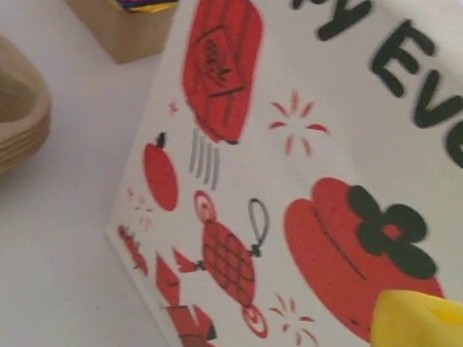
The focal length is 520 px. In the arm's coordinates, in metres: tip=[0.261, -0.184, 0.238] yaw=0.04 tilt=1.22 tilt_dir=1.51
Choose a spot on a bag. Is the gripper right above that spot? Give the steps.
Bag: at (350, 137)
Spot straight below the gripper: below the picture
Gap right in the picture ≈ 0.053 m
Gap up in the picture ≈ 0.061 m
Picture right, in the arm's axes = (cos(yaw), sin(yaw)) = (cos(0.04), sin(0.04)) = (0.999, 0.040)
Picture up, in the arm's axes = (-sin(yaw), cos(yaw)) = (-0.040, 0.999)
Move = gap right × picture right + gap up × picture up = 0.053 × (0.999, 0.040) + 0.061 × (-0.040, 0.999) = (0.051, 0.063) m
Target = tip + move = (0.261, -0.184) + (0.051, 0.063) = (0.312, -0.121) m
Length of the move = √(0.051² + 0.063²) = 0.081 m
Lined up (within 0.02 m)? 0.081 ≥ 0.02, so no
